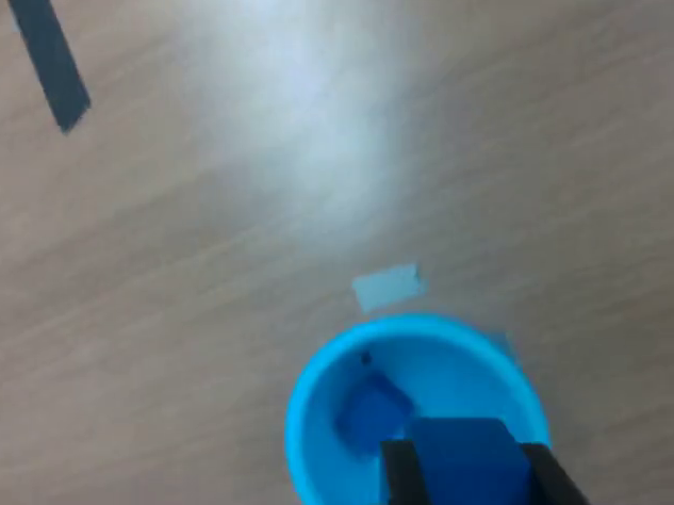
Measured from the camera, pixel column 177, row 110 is 33.8 centimetres away.
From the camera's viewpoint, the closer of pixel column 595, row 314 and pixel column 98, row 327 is pixel column 595, row 314.
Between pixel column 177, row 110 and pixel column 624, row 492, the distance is 28.5 centimetres.
